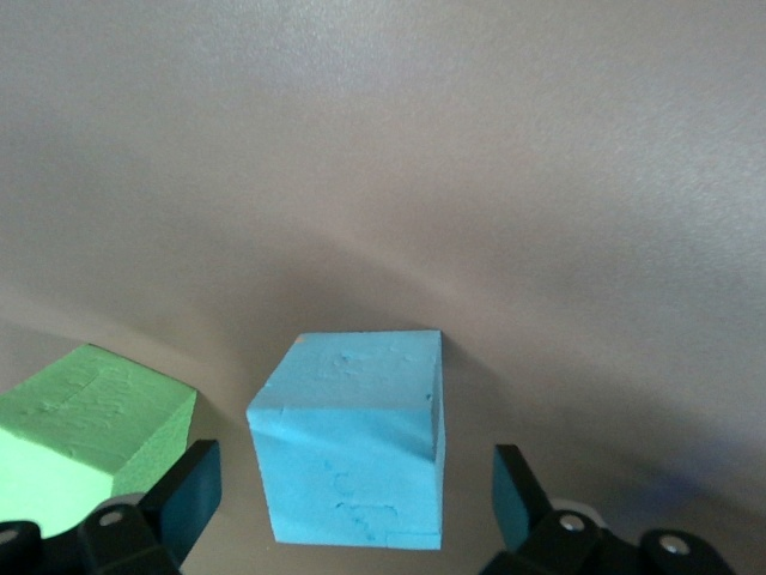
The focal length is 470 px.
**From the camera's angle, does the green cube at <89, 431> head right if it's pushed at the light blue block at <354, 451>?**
Yes.

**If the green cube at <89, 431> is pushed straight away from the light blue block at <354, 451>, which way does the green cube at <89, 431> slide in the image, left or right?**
Left.

